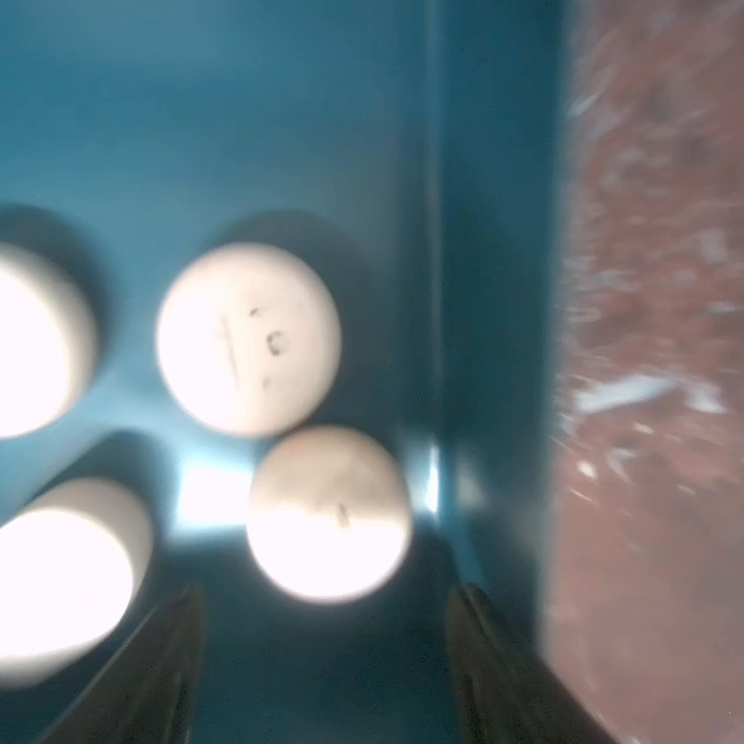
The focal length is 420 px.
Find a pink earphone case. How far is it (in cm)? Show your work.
Location: (328, 513)
Opposite edges: (329, 425), (329, 602)
Apparent size = 602 - 425 = 177 px
Physical size ≈ 4.9 cm
Distance from the camera = focal length × physical size / apparent size = 420 × 4.9 / 177 = 11.6 cm
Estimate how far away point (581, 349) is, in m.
0.137
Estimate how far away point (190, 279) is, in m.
0.106
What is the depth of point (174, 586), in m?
0.145
